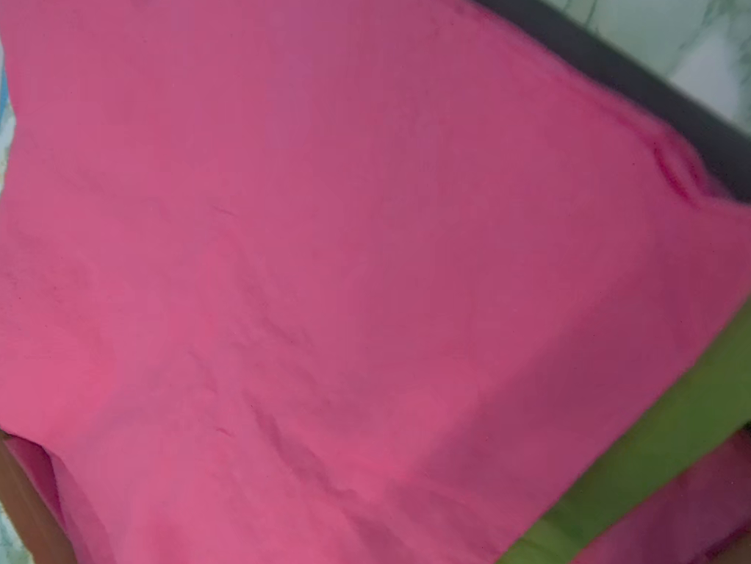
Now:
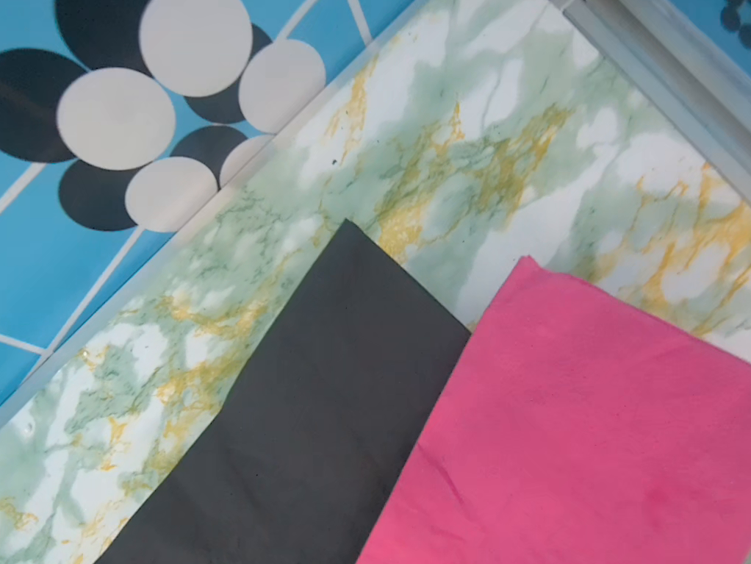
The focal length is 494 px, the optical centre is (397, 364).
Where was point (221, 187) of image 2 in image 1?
out of view
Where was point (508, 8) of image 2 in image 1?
out of view
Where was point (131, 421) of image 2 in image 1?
hidden
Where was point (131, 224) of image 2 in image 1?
out of view
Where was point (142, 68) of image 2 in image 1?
out of view
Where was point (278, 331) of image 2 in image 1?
out of view
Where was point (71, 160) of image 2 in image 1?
out of view
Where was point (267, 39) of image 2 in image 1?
out of view
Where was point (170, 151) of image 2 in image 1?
out of view
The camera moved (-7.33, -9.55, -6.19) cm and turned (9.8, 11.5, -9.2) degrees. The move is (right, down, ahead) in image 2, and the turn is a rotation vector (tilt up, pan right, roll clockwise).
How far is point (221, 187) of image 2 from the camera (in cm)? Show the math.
Match in image 1: out of view, so can't triangulate
Depth by eye ≈ 32.2 cm
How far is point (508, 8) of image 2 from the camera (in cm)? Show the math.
Match in image 1: out of view, so can't triangulate
Depth by eye ≈ 25.3 cm
